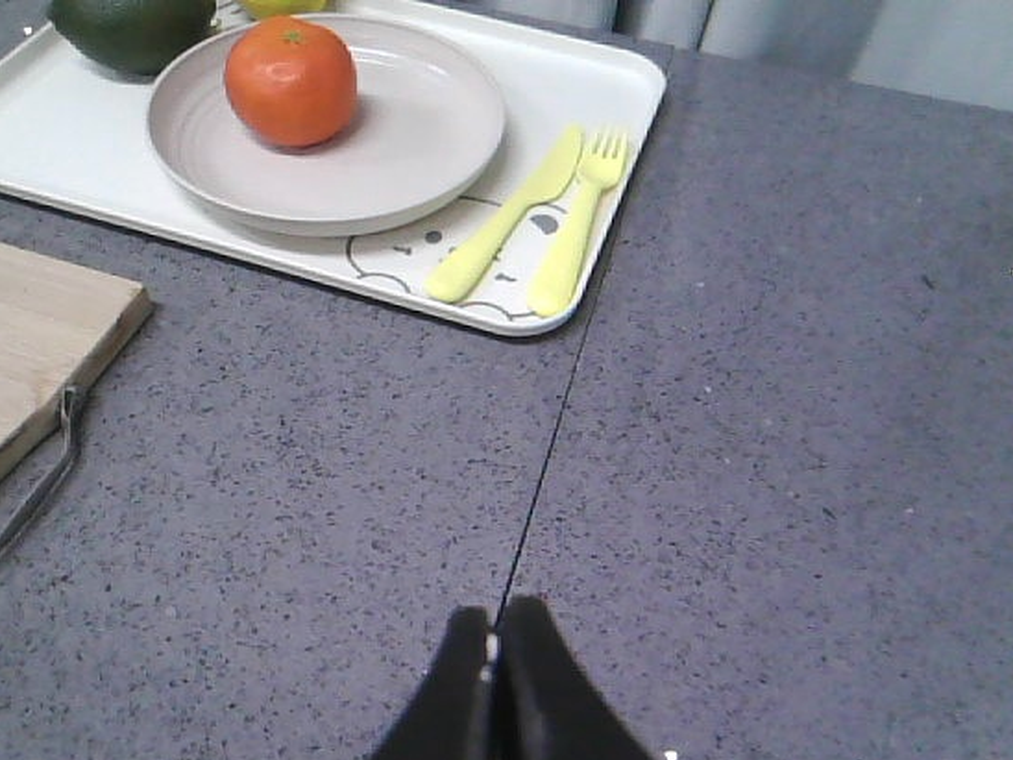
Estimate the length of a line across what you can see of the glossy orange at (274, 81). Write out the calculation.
Real size ≈ 7.0 cm
Opposite edges: (224, 81), (355, 81)
Size in pixels = 355 - 224 = 131 px
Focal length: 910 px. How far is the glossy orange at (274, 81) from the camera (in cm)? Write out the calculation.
Distance from the camera = focal length · real size / size in pixels = 910 · 7.0 / 131 = 48.6 cm
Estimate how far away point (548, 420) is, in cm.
41.9
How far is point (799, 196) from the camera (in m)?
0.54
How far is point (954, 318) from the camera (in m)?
0.48
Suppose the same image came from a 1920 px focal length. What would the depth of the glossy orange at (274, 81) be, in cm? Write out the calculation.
Distance from the camera = focal length · real size / size in pixels = 1920 · 7.0 / 131 = 102.6 cm
